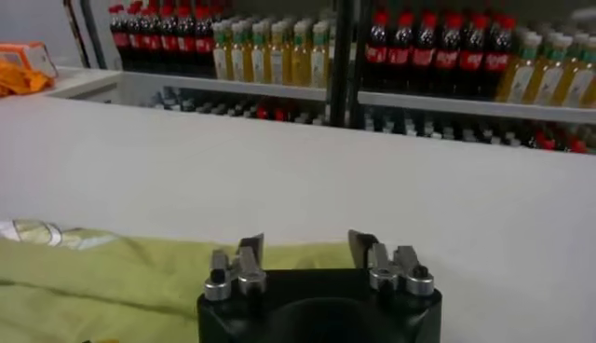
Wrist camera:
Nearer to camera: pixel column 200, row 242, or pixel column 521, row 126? Pixel column 200, row 242.
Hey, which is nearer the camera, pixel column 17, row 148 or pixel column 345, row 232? Pixel column 345, row 232.
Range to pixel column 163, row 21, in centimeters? ~109.7 cm.
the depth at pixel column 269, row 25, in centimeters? ~106.5 cm.
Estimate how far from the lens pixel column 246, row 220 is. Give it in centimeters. ~35.5 cm.
